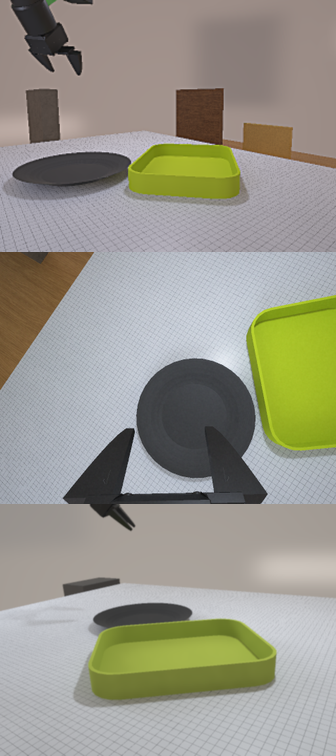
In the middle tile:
[request] Tell me whether the tray at (323, 375) sits left of the fingers.
A) Yes
B) No
[reply] B
[request] Teleop check — nudging the hand 12 in forward, would it still be short of the tray at (323, 375)?
A) Yes
B) No
[reply] B
